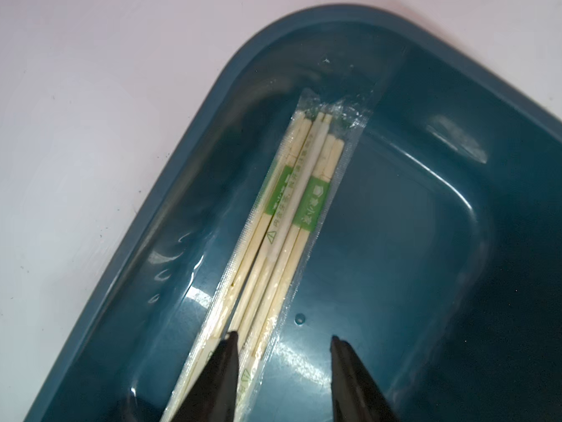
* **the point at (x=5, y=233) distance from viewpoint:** 6.4 inches
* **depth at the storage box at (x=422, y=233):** 6.1 inches
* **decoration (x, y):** no decoration in this image
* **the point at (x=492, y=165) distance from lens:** 5.0 inches
